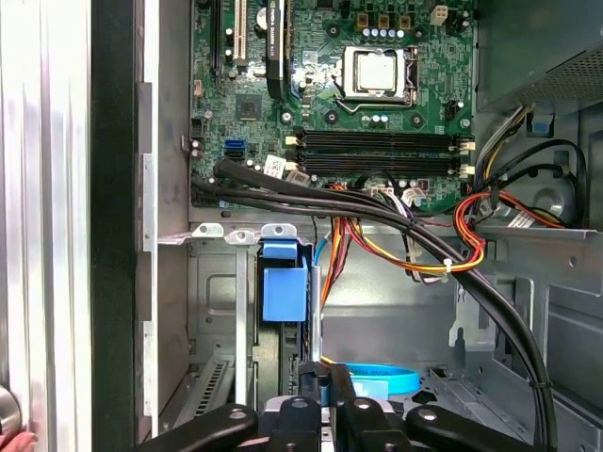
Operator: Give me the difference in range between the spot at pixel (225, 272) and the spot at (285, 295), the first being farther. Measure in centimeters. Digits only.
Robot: 15.1
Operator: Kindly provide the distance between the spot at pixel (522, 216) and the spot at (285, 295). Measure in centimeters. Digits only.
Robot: 21.6
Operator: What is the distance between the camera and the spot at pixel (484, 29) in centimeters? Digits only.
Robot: 32.4
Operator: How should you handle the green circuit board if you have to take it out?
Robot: By its edges, with static protection
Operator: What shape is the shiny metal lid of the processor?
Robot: Roughly square
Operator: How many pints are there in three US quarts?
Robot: Six pints
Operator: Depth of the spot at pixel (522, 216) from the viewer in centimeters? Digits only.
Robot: 29.1
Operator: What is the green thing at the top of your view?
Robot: It is a computer motherboard.
